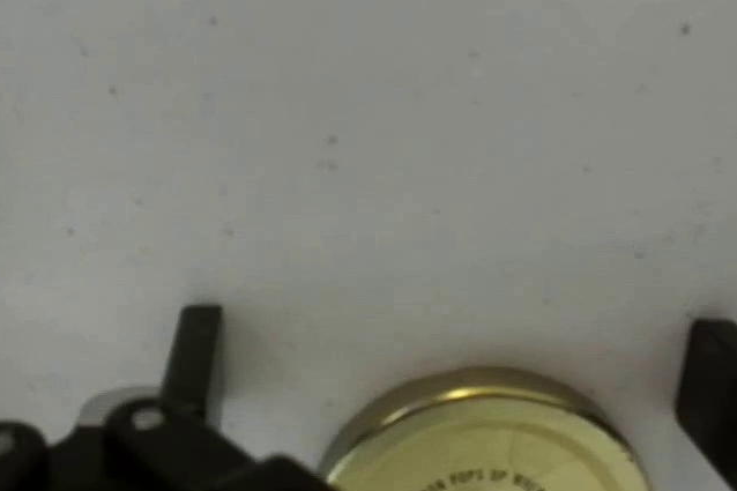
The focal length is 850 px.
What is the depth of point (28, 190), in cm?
15.3
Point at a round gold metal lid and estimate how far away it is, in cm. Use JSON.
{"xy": [483, 449], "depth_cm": 16.2}
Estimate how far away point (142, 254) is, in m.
0.157
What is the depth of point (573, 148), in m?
0.151
